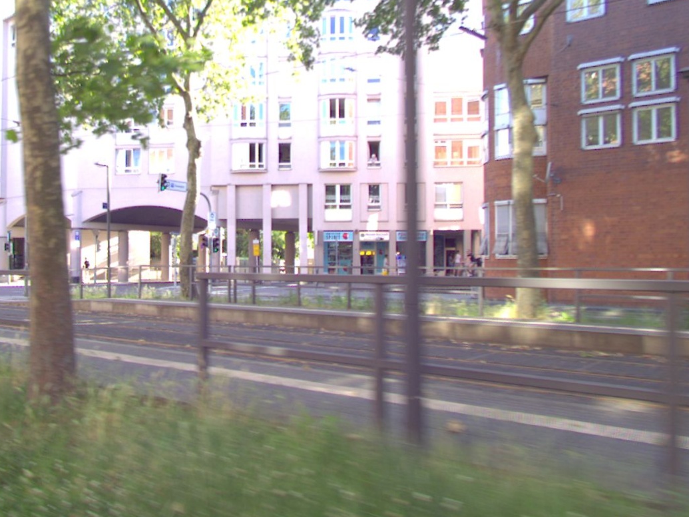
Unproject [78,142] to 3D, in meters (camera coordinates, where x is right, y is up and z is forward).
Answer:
(-18.45, 7.82, 43.84)

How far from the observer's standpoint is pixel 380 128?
144 feet

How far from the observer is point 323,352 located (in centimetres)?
1046

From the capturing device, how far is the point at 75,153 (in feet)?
144

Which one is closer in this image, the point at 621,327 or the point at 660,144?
the point at 621,327

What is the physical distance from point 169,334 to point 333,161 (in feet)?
104

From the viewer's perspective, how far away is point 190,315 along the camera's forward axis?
1638cm

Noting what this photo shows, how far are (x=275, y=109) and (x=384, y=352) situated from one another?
35.1 meters

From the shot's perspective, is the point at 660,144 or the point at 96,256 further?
the point at 96,256

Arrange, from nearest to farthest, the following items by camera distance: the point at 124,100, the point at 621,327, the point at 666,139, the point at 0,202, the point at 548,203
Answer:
1. the point at 124,100
2. the point at 621,327
3. the point at 666,139
4. the point at 548,203
5. the point at 0,202

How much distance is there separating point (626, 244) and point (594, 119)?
797 centimetres

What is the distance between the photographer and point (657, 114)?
32853 millimetres

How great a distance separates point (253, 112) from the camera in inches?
1824

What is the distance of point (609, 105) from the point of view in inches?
1082

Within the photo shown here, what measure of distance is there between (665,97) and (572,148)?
3.42 m

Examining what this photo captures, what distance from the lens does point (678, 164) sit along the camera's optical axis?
26.3m

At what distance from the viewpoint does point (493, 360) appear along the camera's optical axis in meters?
10.3

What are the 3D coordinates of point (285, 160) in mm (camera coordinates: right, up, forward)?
(-4155, 6606, 45891)

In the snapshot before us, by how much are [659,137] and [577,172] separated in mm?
2920

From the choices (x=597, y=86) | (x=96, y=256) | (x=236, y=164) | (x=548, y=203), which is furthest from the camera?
(x=96, y=256)

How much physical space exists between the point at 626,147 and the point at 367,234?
62.8 feet

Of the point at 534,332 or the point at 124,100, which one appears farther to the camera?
the point at 534,332

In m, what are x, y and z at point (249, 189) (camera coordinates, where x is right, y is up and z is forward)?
(-6.42, 4.47, 44.01)
